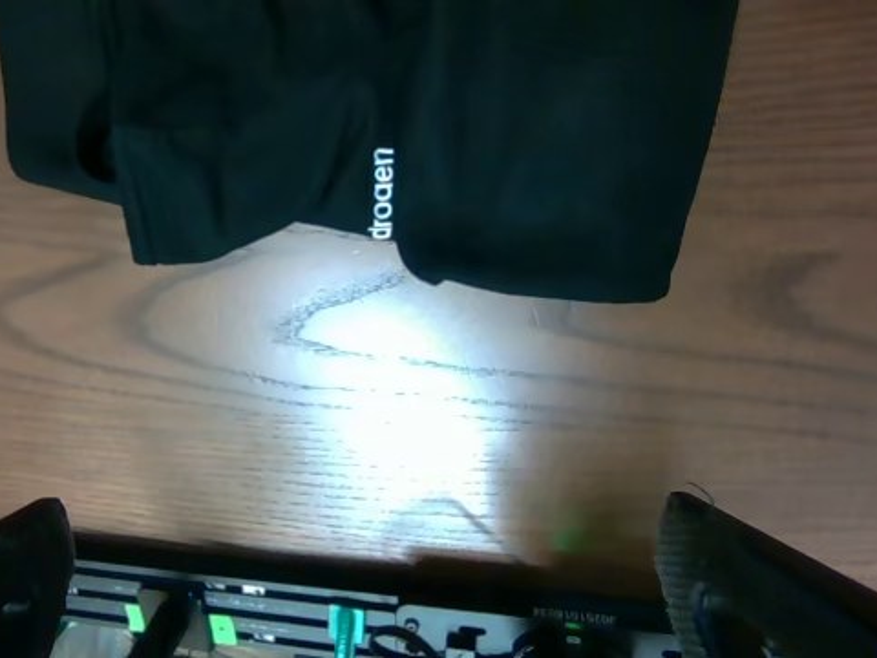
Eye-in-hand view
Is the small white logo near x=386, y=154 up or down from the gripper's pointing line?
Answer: Up.
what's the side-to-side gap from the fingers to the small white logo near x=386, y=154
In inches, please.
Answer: 0.4 inches right.
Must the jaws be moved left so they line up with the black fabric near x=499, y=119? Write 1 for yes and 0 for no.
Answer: 0
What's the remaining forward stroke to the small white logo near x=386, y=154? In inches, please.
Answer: 7.8 inches.
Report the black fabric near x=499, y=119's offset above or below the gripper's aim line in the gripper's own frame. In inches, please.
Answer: 1.9 inches up.
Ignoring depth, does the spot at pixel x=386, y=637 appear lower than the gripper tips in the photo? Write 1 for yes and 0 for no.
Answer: 1.
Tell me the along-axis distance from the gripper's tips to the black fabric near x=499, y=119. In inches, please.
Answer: 7.1 inches.
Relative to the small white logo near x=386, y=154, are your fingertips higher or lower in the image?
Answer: Lower.
